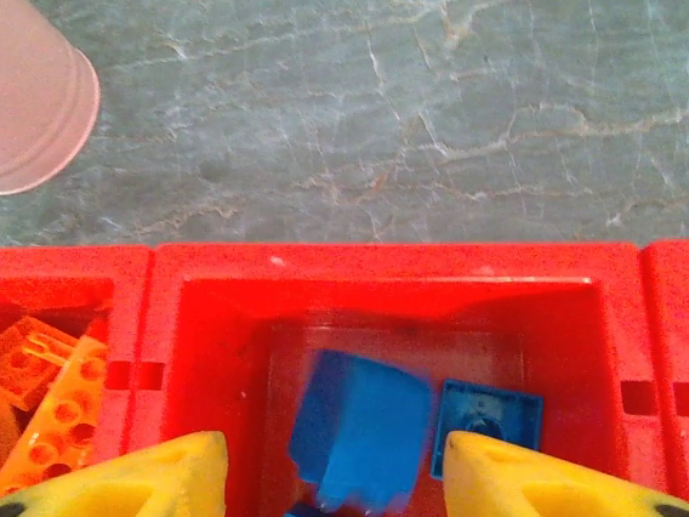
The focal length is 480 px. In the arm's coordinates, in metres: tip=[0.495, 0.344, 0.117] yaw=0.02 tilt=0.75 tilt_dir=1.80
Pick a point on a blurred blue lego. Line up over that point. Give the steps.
Blurred blue lego: at (362, 444)
Where the gripper would land: (366, 441)
Error right in the picture ≈ -0.002 m
Error up in the picture ≈ -0.001 m
Picture right, in the arm's axes = (cos(yaw), sin(yaw)) = (cos(0.02), sin(0.02)) = (1.000, 0.020)
Picture up, in the arm's axes = (-sin(yaw), cos(yaw)) = (-0.020, 1.000)
Move = error right × picture right + error up × picture up = -0.002 × (1.000, 0.020) + (-0.001) × (-0.020, 1.000) = (-0.002, -0.001) m
Goal = tip + move = (0.495, 0.344) + (-0.002, -0.001) = (0.493, 0.343) m
Distance to move = √((-0.002)² + (-0.001)²) = 0.002 m
Already lined up (within 0.02 m)? 0.002 < 0.02, so yes
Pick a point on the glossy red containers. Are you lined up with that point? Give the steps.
Glossy red containers: at (379, 263)
Where the gripper would land: (366, 441)
Error right in the picture ≈ 0.008 m
Error up in the picture ≈ 0.043 m
Picture right, in the arm's axes = (cos(yaw), sin(yaw)) = (cos(0.02), sin(0.02)) = (1.000, 0.020)
Picture up, in the arm's axes = (-sin(yaw), cos(yaw)) = (-0.020, 1.000)
Move = error right × picture right + error up × picture up = 0.008 × (1.000, 0.020) + 0.043 × (-0.020, 1.000) = (0.007, 0.043) m
Goal = tip + move = (0.495, 0.344) + (0.007, 0.043) = (0.502, 0.387) m
Distance to move = √(0.007² + 0.043²) = 0.044 m
Lined up (within 0.02 m)? 0.044 ≥ 0.02, so no
